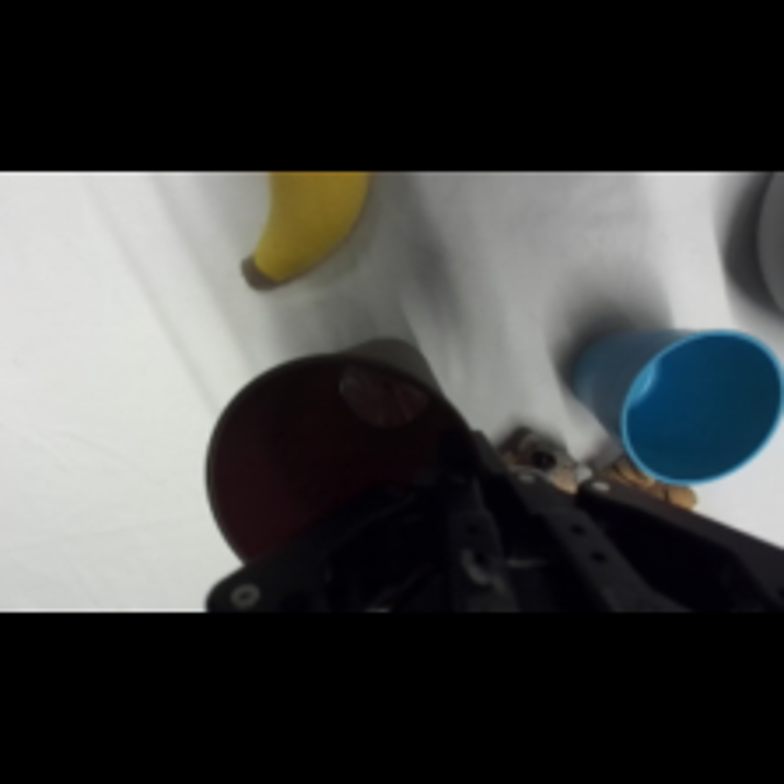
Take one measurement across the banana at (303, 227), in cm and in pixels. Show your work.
Physical size ≈ 4.1 cm
Opposite edges: (269, 217), (342, 240)
Size in pixels = √((342 - 269)² + (240 - 217)²) = 77 px
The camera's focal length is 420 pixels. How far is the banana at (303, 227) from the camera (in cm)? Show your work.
Distance = focal length × physical size / size in pixels = 420 × 4.1 / 77 = 22.4 cm
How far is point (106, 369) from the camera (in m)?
0.279
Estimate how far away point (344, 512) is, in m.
0.106
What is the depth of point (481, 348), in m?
0.278
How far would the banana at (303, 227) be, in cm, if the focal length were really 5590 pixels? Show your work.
Distance = focal length × physical size / size in pixels = 5590 × 4.1 / 77 = 297.6 cm
